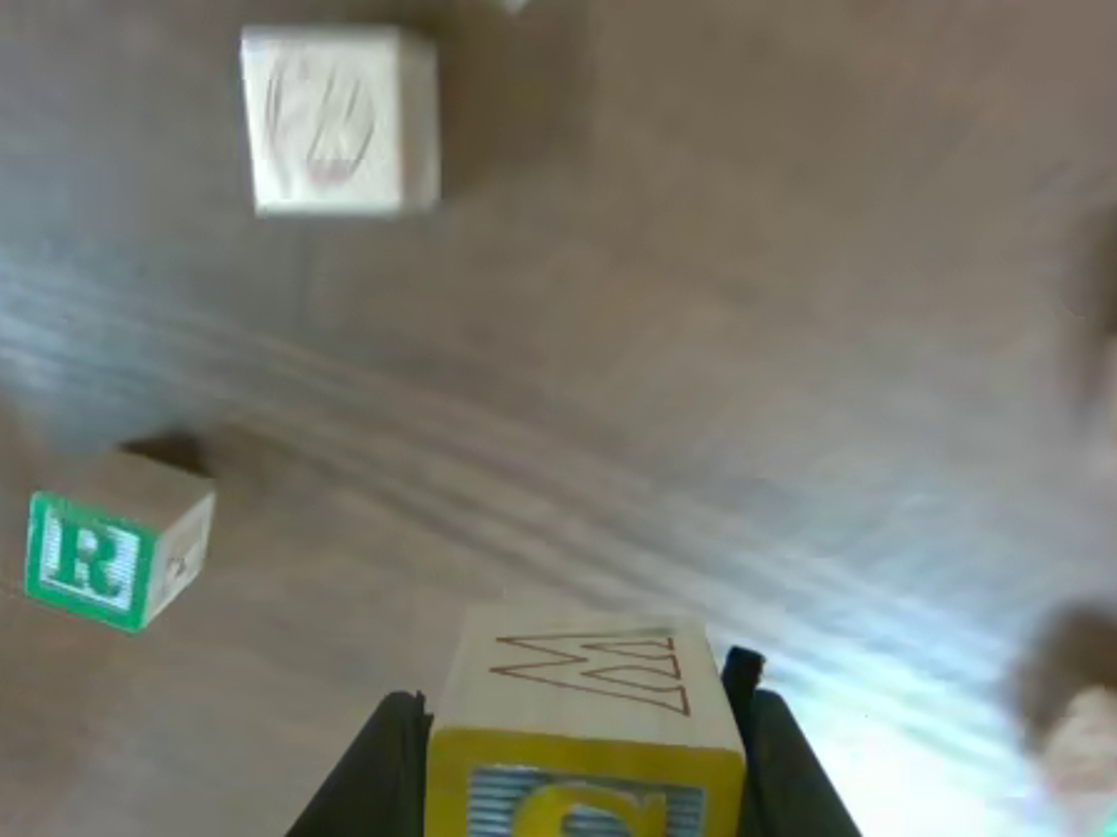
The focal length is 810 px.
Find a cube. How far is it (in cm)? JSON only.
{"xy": [115, 534], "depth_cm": 18.6}
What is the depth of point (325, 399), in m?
0.202
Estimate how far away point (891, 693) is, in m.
0.215
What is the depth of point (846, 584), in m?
0.205
